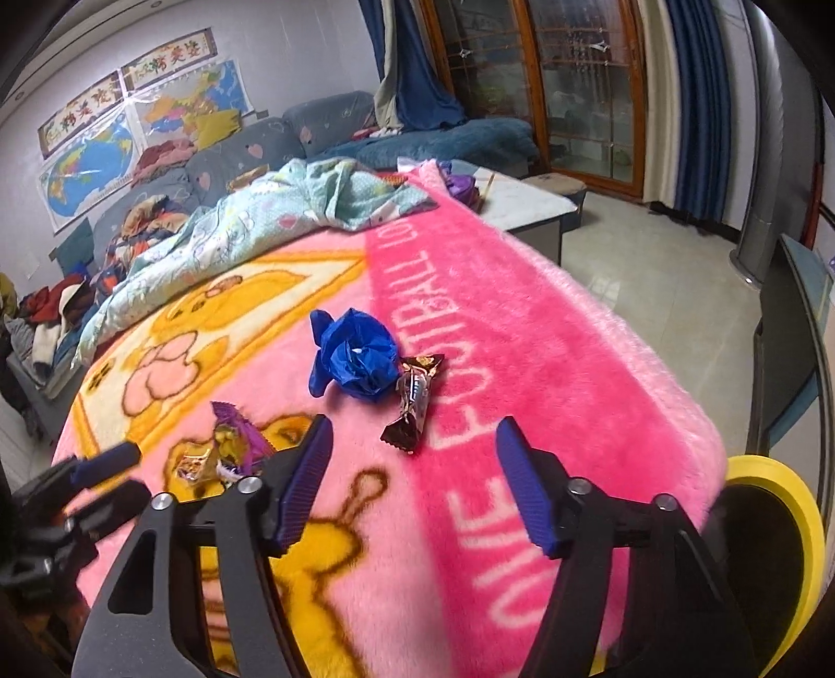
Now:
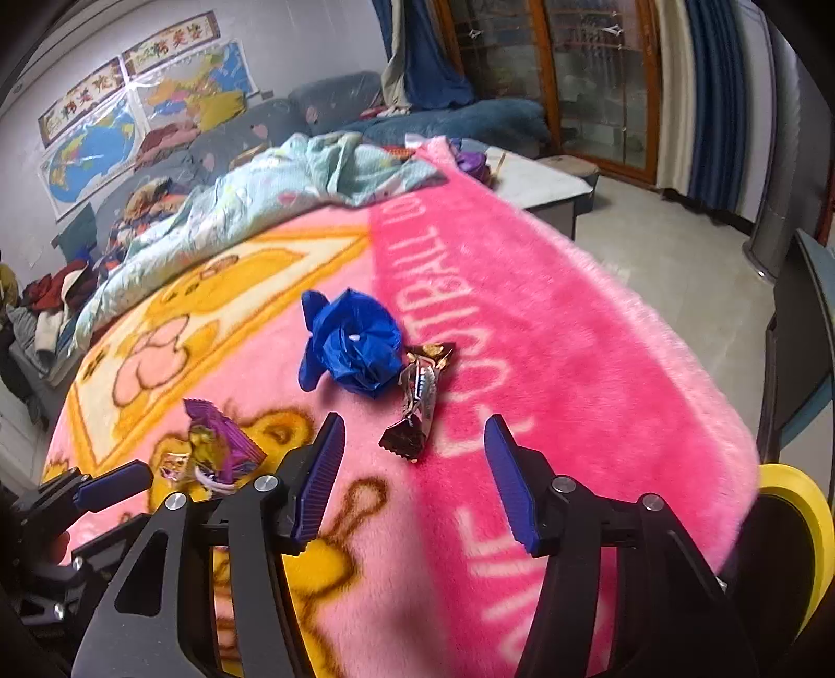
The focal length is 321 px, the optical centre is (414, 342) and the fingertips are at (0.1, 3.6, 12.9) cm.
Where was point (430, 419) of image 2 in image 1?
[423, 418]
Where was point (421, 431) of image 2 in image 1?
[416, 427]
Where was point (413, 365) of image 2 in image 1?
[407, 373]
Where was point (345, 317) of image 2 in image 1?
[349, 333]
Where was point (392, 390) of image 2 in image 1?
[390, 395]
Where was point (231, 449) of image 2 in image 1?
[251, 447]
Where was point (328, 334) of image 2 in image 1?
[335, 347]
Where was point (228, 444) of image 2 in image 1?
[249, 441]
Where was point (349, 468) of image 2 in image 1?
[354, 461]
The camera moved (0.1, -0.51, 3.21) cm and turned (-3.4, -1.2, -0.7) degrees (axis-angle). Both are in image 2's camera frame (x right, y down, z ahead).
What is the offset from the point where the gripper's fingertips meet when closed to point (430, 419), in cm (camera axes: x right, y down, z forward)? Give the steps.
In image 1: (423, 418)
Lens distortion: small
With the camera's turn undone = (423, 418) rotated by (3.4, 1.2, 0.7) degrees = (429, 398)
Disparity in y = 398 - 419 = -21 px
Pixels from centre = 398 - 342 = 56 px
Depth = (focal length × move down - pixels from centre × move ahead) / disparity = (321 × (-0.51) - 56 × 3.21) / (-21) = (-163.71 - 179.76) / (-21) = -343.47 / (-21) = 16.4 cm
Right of the camera = (x - centre x) × depth / focal length = (430 - 414) × 16.4 / 321 = 0.8 cm
Down from the camera = (y - centre y) × depth / focal length = (419 - 342) × 16.4 / 321 = 3.9 cm
From the fingertips = (right, down, depth) - fingertips = (0.8, 3.9, 16.4) - (0.1, 3.6, 12.9) = (0.7, 0.3, 3.5) cm
Between the fingers? no
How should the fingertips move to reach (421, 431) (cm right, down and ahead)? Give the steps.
In image 1: (416, 427)
Lens distortion: small
With the camera's turn undone = (416, 427) rotated by (3.4, 1.2, 0.7) degrees = (422, 407)
Disparity in y = 407 - 431 = -24 px
Pixels from centre = 407 - 342 = 65 px
Depth = (focal length × move down - pixels from centre × move ahead) / disparity = (321 × (-0.51) - 65 × 3.21) / (-24) = (-163.71 - 208.65) / (-24) = -372.36 / (-24) = 15.5 cm
Right of the camera = (x - centre x) × depth / focal length = (421 - 414) × 15.5 / 321 = 0.3 cm
Down from the camera = (y - centre y) × depth / focal length = (431 - 342) × 15.5 / 321 = 4.3 cm
From the fingertips = (right, down, depth) - fingertips = (0.3, 4.3, 15.5) - (0.1, 3.6, 12.9) = (0.2, 0.7, 2.6) cm
Between the fingers? no
